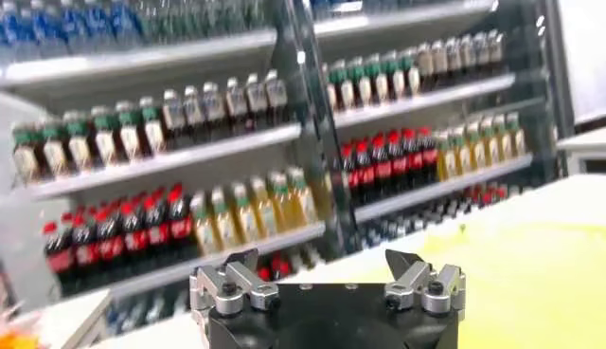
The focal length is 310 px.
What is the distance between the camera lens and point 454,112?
1.247m

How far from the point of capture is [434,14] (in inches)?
39.65

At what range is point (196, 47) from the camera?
0.889m

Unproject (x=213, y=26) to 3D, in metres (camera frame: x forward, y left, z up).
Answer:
(0.927, 0.268, 0.456)

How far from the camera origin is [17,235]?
897 millimetres

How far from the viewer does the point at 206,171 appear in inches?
41.35

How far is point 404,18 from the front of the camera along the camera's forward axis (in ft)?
3.180

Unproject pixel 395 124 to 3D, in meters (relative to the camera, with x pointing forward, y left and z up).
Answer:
(1.183, -0.349, 0.207)

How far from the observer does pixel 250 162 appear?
42.76 inches

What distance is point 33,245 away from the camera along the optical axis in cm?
92.0

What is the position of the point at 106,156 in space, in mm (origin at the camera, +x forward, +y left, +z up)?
(764, 484, 55)

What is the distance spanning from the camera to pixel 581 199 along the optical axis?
1.714ft
